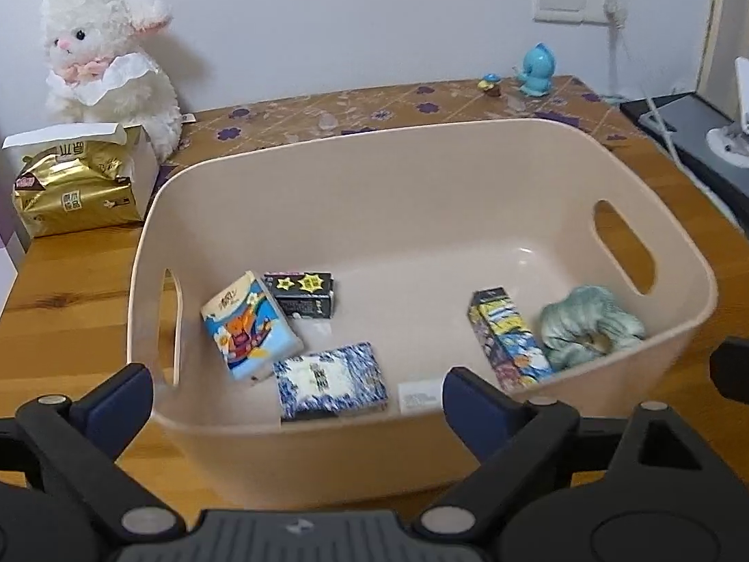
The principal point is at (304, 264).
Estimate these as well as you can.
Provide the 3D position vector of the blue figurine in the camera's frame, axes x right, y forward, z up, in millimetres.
[310, 588, 240]

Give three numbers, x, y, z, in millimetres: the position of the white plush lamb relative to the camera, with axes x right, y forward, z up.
[-208, 499, 201]

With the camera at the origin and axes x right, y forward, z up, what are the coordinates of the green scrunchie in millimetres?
[174, 275, -46]

